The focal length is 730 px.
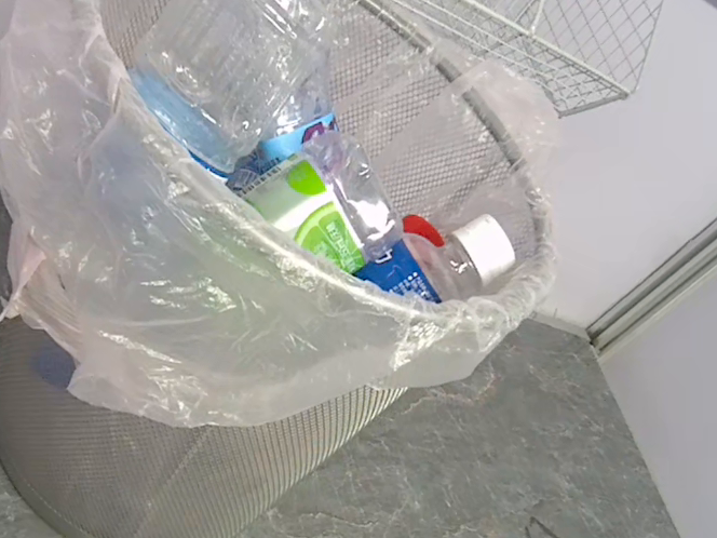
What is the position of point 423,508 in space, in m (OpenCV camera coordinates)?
(0.055, 0.198, 0.633)

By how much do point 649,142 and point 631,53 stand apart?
0.121 metres

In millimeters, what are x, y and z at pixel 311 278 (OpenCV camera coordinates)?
(-18, 4, 263)

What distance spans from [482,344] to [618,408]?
0.705 m

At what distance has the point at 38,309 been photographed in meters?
0.324

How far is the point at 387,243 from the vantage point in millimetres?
358

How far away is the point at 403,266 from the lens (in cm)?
36.3

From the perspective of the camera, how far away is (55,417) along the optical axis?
371 millimetres

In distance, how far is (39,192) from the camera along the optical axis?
0.254 metres

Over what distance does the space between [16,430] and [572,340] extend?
2.484 feet

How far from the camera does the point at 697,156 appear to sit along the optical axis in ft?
2.905

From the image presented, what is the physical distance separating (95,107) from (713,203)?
85.8 centimetres

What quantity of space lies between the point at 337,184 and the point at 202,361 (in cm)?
10.2

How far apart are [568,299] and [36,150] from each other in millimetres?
868

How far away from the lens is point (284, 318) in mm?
272

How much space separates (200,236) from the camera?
25.3 cm

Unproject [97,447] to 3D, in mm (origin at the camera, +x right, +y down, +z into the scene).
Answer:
(-139, 89, 366)

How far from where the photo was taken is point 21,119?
0.260 metres
